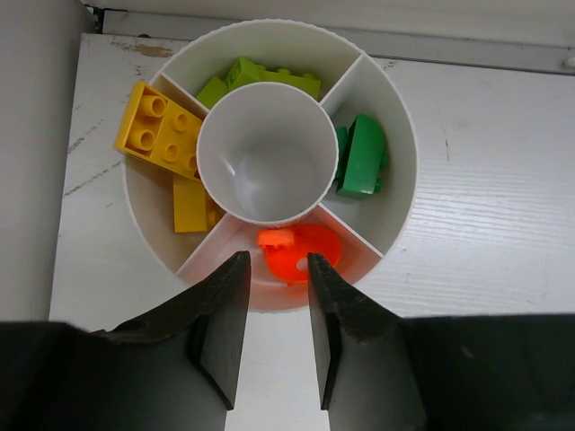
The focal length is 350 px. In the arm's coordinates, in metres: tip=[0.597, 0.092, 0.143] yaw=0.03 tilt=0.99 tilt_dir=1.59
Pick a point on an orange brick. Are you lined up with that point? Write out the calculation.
Orange brick: at (296, 252)
Where the gripper would land, going straight down: (279, 257)
Gap right in the picture ≈ 0.010 m
Gap up in the picture ≈ 0.003 m
Picture right, in the arm's axes = (cos(yaw), sin(yaw)) = (cos(0.03), sin(0.03)) = (1.000, 0.030)
Picture up, in the arm's axes = (-sin(yaw), cos(yaw)) = (-0.030, 1.000)
Move = gap right × picture right + gap up × picture up = 0.010 × (1.000, 0.030) + 0.003 × (-0.030, 1.000) = (0.010, 0.003) m
Goal = tip + move = (0.597, 0.092) + (0.010, 0.003) = (0.607, 0.095) m
Distance to move = √(0.010² + 0.003²) = 0.010 m
Lined up (within 0.02 m)? 0.010 < 0.02, so yes
